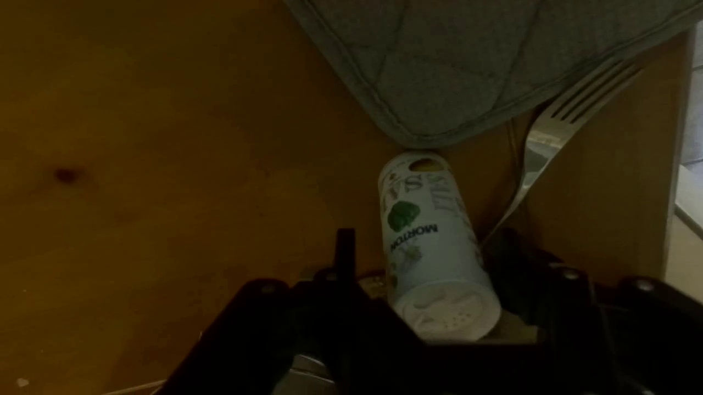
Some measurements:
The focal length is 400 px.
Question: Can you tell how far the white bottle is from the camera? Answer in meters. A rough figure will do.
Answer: 0.15 meters

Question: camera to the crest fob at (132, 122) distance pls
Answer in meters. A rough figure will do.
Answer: No crest fob in this image

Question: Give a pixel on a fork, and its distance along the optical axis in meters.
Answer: (541, 147), 0.21 meters

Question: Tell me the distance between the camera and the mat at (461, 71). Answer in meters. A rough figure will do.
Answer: 0.19 meters

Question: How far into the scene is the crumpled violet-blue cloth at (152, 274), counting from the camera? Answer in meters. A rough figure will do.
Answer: No crumpled violet-blue cloth in view

